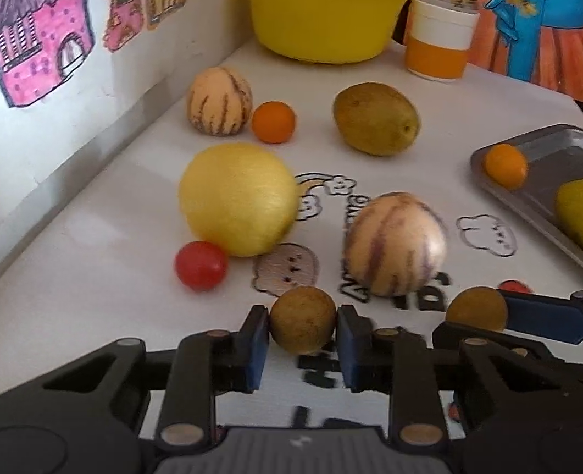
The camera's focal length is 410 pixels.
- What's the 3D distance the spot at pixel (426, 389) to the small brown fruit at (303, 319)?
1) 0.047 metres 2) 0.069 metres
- 2
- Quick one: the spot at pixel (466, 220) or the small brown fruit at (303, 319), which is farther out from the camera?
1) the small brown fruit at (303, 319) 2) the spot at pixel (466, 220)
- 2
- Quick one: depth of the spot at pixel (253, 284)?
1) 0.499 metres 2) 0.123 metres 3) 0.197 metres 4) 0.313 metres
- 3
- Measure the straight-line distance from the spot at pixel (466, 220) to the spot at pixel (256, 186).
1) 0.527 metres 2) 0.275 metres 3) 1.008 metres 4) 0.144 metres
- 4
